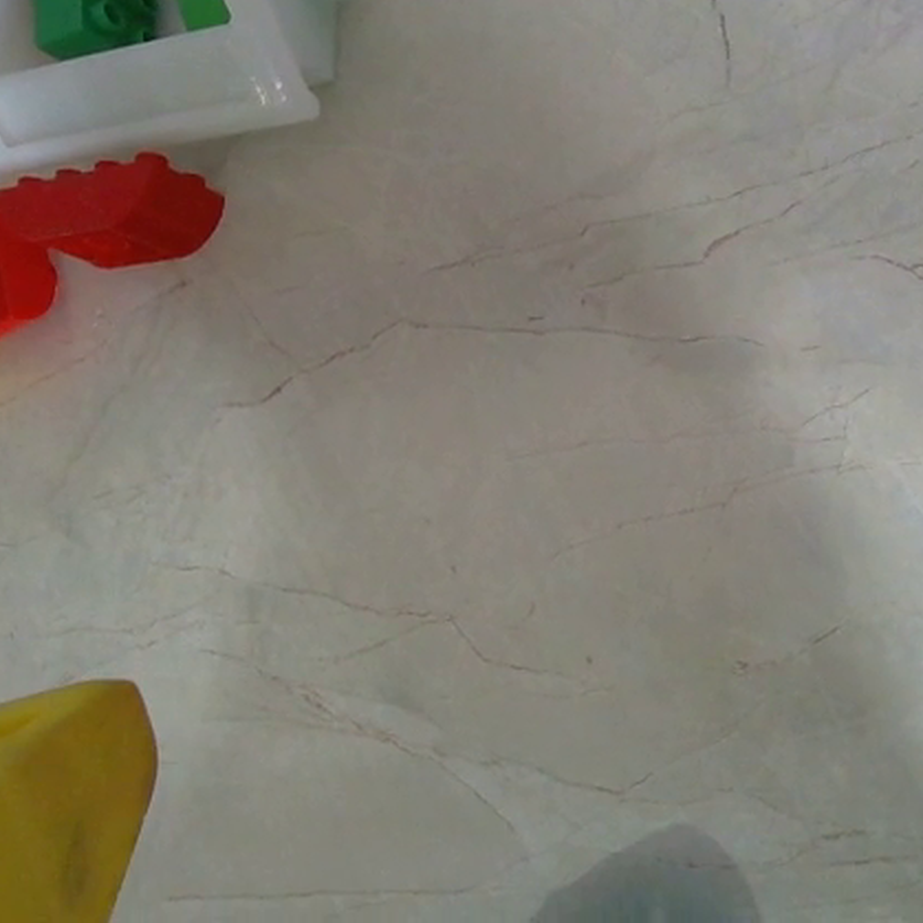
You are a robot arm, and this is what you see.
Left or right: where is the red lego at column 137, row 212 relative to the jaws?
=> left
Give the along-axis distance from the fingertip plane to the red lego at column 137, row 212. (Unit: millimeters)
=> 184 mm
